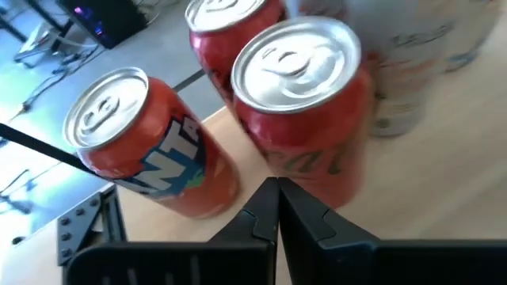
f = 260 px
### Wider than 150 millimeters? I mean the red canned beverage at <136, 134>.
No

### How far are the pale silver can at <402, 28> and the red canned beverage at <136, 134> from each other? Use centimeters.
13.9 centimeters

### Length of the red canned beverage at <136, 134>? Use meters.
0.125 meters

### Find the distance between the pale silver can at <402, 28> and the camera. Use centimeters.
11.9 centimeters

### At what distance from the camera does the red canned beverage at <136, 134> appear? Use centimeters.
13.2 centimeters

